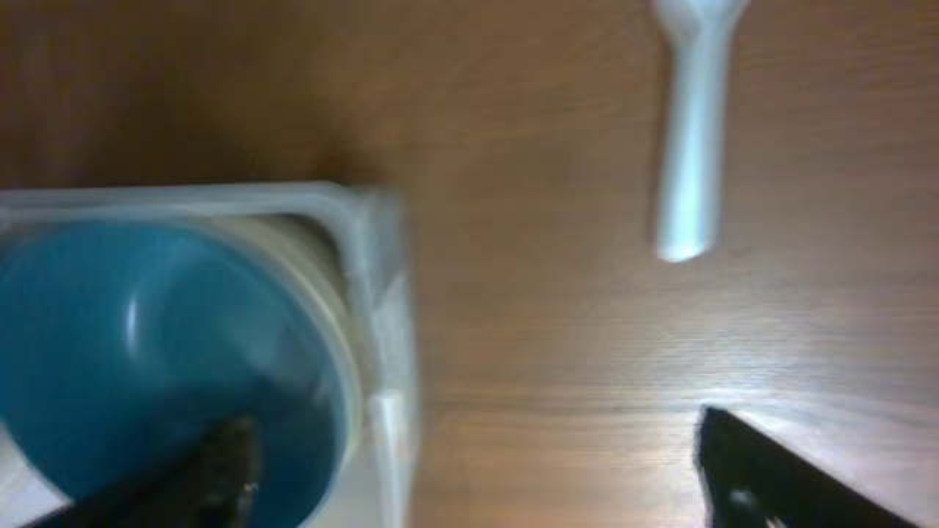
Please say if the pale plastic spoon at x=699, y=21 is on the left or right of the tool.
I'd say right.

Along the direction of approach, how far does the pale plastic spoon at x=699, y=21 lie ahead of the tips?
About 0.167 m, forward only.

I'm the arm. In my wrist camera, how far is the pale plastic spoon at x=699, y=21 above or below where I'm pointing?
Move 0.082 m up.

